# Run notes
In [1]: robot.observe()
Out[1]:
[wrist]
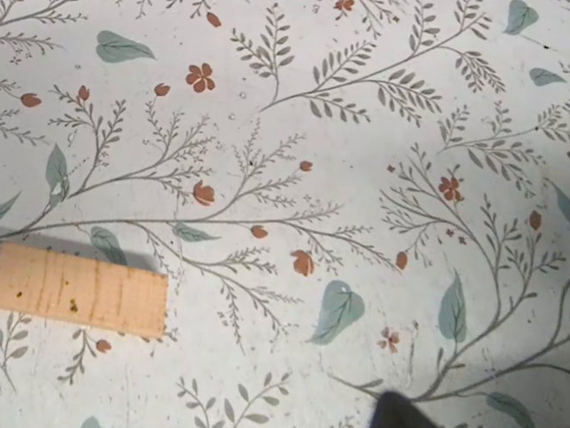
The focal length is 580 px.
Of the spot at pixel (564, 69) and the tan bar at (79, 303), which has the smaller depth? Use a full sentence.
Comparing how far the spot at pixel (564, 69) and the tan bar at (79, 303) are from the camera, the nearer is the tan bar at (79, 303).
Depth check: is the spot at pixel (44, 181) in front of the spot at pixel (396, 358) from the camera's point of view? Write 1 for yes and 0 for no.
1
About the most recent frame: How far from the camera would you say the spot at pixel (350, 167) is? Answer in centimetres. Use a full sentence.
Looking through the camera, the spot at pixel (350, 167) is about 33.6 centimetres away.
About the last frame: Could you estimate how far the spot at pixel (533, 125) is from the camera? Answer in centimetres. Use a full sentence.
As far as I can tell, the spot at pixel (533, 125) is 39.6 centimetres from the camera.
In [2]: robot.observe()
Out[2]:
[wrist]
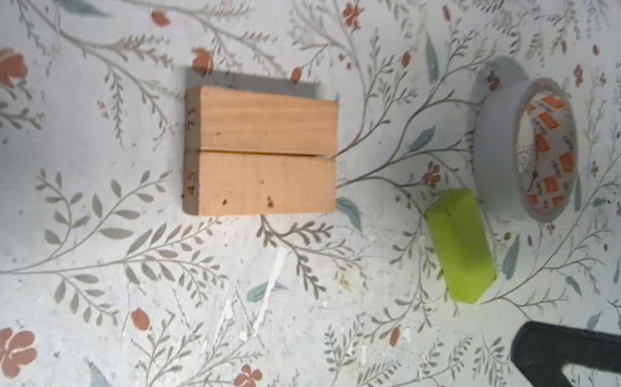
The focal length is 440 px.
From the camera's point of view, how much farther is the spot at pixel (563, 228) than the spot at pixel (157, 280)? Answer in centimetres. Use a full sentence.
The camera's distance to the spot at pixel (563, 228) is greater than its distance to the spot at pixel (157, 280) by 23.7 centimetres.
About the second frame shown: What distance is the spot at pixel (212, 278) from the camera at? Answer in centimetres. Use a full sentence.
The z-distance from the camera to the spot at pixel (212, 278) is 19.4 centimetres.
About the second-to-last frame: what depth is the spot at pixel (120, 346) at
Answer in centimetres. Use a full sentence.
The depth at the spot at pixel (120, 346) is 26.3 centimetres.
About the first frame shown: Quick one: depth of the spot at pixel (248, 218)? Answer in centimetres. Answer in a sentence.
The distance from the camera to the spot at pixel (248, 218) comes out to 30.4 centimetres.
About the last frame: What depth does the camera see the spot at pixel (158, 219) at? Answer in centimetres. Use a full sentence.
The spot at pixel (158, 219) has a depth from the camera of 17.5 centimetres.
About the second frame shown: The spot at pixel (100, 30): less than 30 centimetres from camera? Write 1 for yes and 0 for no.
1
